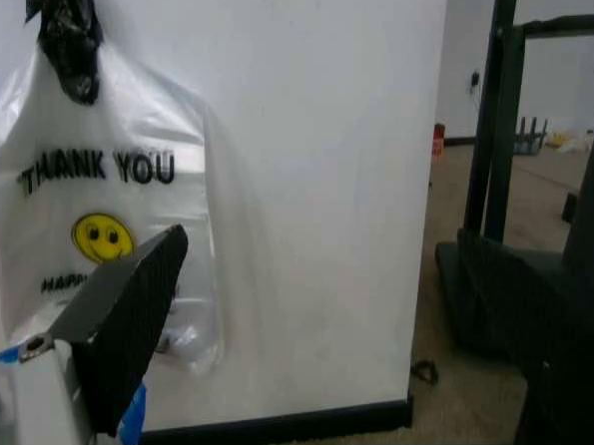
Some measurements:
How far is point (191, 310) from where the picture was taken? A rough figure will do.
Answer: Around 18 in
How far is point (175, 202) from where the picture was taken? A rough figure will do.
Answer: Around 17 in
How far is point (407, 73) from where the picture was taken? A rough figure will do.
Answer: Around 19 in
How far is point (189, 439) from where the picture was taken? A rough figure will do.
Answer: Around 24 in
How far is point (243, 68) from where the picture was taken? A rough figure will do.
Answer: Around 18 in
